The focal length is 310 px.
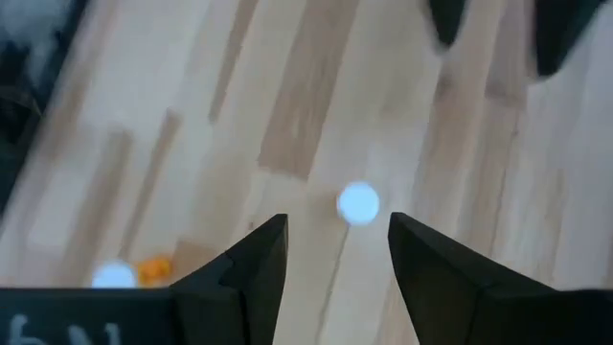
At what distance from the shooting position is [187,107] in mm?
270

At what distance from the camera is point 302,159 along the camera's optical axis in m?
0.27

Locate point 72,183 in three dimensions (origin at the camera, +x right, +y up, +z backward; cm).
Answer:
(-20.0, -0.8, -25.9)

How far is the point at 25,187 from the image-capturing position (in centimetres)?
25.7

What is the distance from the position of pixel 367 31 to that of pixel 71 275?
0.33 metres

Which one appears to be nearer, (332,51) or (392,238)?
(392,238)

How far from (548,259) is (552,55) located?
19.6 cm

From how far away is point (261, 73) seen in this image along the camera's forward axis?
27.6cm

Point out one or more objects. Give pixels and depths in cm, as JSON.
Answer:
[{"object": "white cap", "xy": [357, 203], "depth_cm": 20.1}]

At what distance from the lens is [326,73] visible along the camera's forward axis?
0.910 ft

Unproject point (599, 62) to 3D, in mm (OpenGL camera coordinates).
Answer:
(266, 102, -285)

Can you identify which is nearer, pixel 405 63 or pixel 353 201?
pixel 353 201

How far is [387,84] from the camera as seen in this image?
27.7 centimetres

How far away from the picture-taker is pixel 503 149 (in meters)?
0.27

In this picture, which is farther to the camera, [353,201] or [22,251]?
[22,251]

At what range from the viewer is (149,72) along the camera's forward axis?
273mm

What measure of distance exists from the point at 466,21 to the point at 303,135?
18.8cm

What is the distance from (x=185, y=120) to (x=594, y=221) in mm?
363
